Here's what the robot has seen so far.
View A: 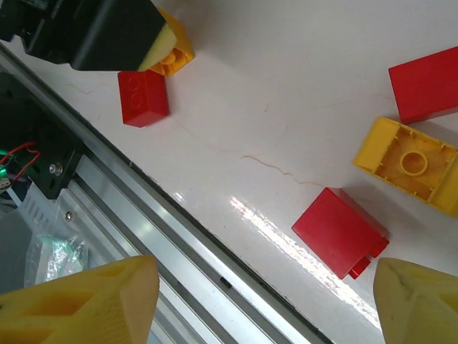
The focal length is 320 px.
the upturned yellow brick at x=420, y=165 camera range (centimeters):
16.7
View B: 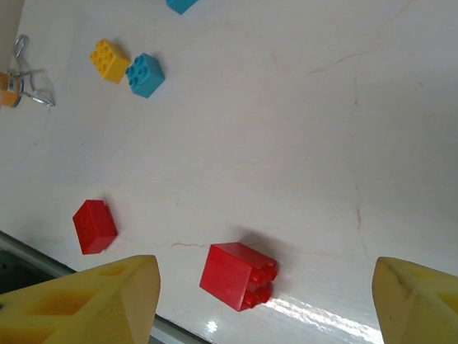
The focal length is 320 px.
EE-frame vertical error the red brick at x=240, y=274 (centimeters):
down: 9.1
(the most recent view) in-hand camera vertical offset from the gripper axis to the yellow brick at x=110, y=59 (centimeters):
up: 0.7
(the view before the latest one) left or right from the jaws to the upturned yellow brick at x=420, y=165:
right
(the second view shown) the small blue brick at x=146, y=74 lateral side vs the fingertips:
left
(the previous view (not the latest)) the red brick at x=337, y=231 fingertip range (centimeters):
8.6
